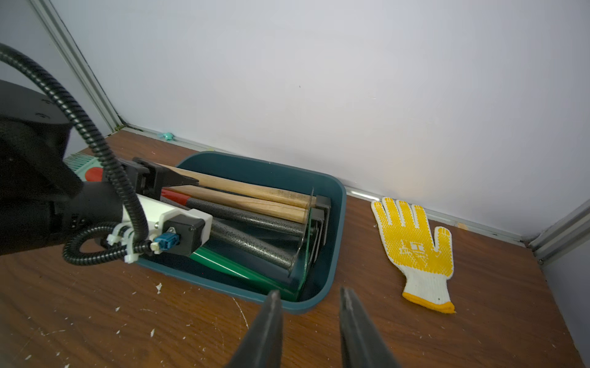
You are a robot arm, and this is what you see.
Question: From the camera's point of view, which is nearer: the spot at pixel (x=245, y=107) or the yellow-dotted glove at (x=412, y=248)?
Answer: Comparing how far the spot at pixel (x=245, y=107) and the yellow-dotted glove at (x=412, y=248) are from the camera, the nearer is the yellow-dotted glove at (x=412, y=248).

Question: Along the viewing direction, how far away is the box at (x=338, y=197)? Use inches. A rough figure will do.
Answer: Relative to the camera, the box at (x=338, y=197) sits at a depth of 16 inches.

Question: Out of the spot at pixel (x=93, y=316) and the spot at pixel (x=461, y=214), which one is the farther away?
Answer: Of the spot at pixel (x=93, y=316) and the spot at pixel (x=461, y=214), the one sitting further away is the spot at pixel (x=461, y=214).

Question: Report the point-to-point distance between the box at (x=338, y=197) and the yellow-dotted glove at (x=412, y=248). Use inches. A rough figure will do.
Answer: As the crow flies, the box at (x=338, y=197) to the yellow-dotted glove at (x=412, y=248) is 6 inches.

Question: Tell me the distance between the camera and the spot at pixel (x=205, y=28). Use inches. A rough figure will do.
Answer: In this image, the depth of the spot at pixel (x=205, y=28) is roughly 16 inches.

